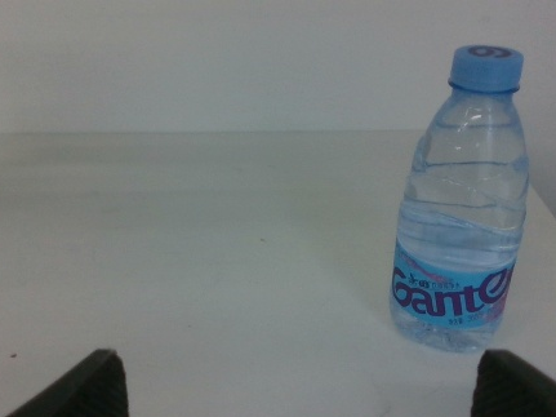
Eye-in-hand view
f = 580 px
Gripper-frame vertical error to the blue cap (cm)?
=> 4.9 cm up
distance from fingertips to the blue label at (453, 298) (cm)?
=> about 21.5 cm
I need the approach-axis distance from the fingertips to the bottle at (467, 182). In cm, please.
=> about 17.7 cm
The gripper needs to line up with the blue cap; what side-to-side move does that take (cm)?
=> 8.8 cm right
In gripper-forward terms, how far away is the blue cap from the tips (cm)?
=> about 16.9 cm
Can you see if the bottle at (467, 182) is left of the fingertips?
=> no
